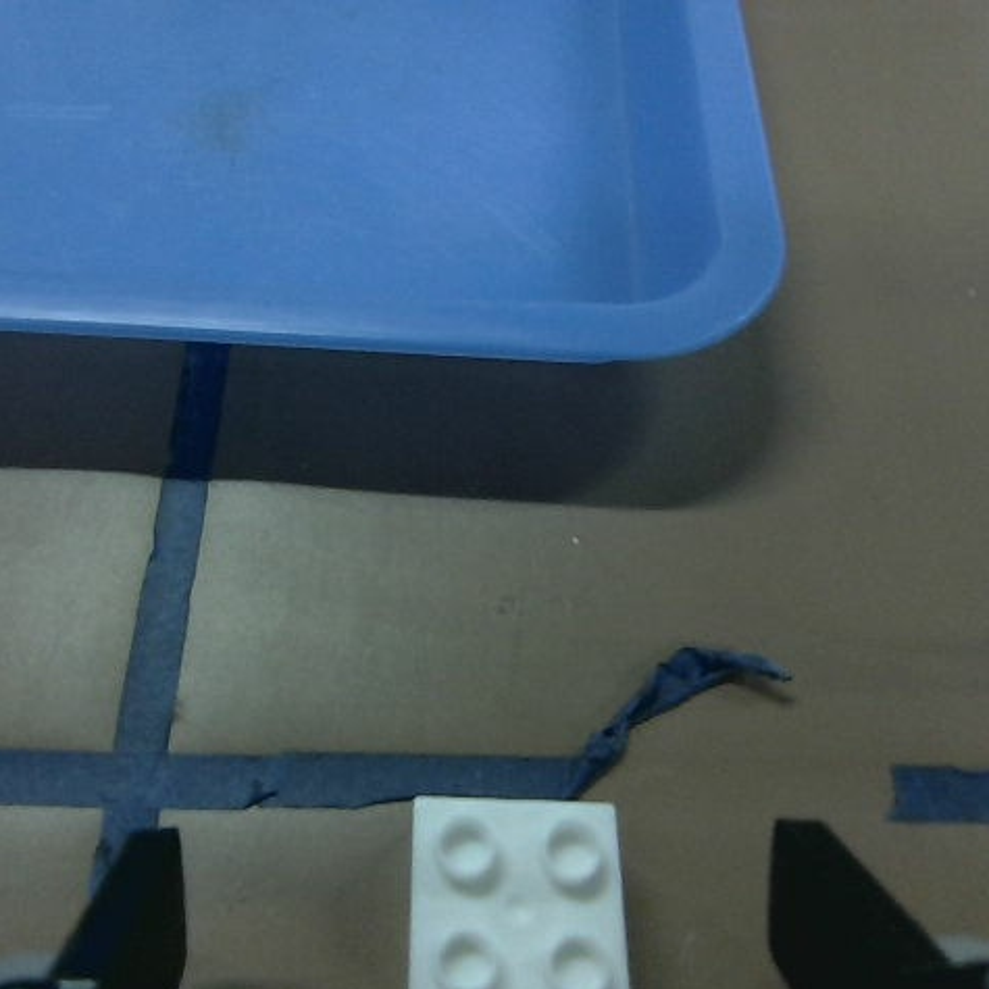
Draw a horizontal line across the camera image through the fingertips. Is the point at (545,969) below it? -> Yes.
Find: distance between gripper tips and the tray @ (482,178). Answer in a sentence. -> The fingertips are 17.6 centimetres from the tray.
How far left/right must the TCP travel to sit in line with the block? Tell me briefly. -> Best guess: 0.5 centimetres to the right.
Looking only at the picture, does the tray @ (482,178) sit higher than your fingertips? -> Yes.
